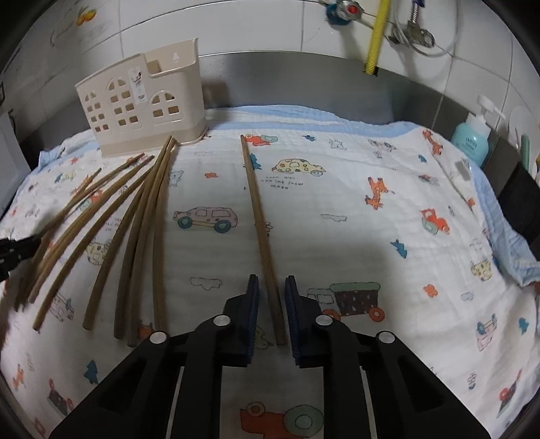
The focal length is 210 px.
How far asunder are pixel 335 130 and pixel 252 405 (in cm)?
32.8

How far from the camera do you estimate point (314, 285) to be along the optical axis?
0.128 m

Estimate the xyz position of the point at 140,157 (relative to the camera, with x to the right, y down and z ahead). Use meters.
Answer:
(-0.174, -0.097, 0.230)

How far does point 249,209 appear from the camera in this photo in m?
0.170

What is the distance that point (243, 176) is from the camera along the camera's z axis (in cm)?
19.7

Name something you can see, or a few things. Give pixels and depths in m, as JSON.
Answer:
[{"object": "lone chopstick", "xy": [258, 216], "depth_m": 0.163}, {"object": "printed cloth", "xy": [337, 236], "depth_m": 0.153}]

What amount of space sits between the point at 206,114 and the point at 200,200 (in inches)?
8.15

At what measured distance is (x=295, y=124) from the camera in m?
0.282

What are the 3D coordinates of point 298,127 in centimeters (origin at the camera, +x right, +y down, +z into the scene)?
(4.2, -14.8, 27.5)

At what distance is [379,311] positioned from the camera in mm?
115

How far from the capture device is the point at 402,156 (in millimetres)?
240

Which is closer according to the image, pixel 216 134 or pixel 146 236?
pixel 146 236

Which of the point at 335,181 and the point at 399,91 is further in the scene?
the point at 399,91

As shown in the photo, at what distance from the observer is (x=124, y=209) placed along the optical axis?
0.558 feet

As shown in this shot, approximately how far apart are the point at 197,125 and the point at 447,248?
324mm

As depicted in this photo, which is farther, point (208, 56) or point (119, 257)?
point (208, 56)

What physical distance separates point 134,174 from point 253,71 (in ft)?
0.786

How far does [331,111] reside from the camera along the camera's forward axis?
31.8 cm
